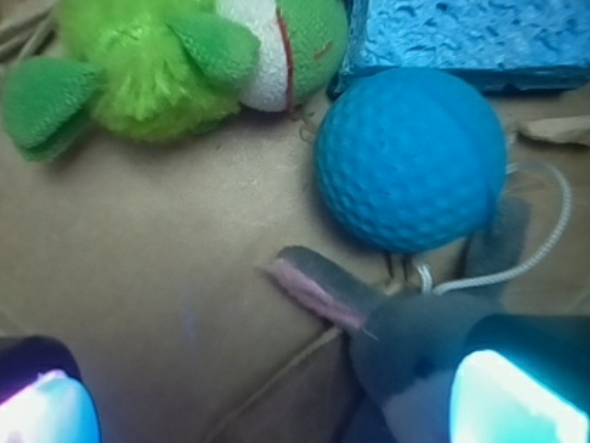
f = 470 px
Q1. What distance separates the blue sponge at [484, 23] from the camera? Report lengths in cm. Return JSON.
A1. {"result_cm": 10.8}

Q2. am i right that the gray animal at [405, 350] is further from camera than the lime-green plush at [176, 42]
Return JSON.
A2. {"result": true}

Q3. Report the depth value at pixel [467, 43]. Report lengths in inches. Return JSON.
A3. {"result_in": 4.3}

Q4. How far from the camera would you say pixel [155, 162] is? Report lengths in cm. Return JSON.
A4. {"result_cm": 12.0}

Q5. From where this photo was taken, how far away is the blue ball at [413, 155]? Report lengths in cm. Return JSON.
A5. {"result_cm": 8.8}

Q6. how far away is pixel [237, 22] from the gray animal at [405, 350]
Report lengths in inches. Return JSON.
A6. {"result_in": 3.0}

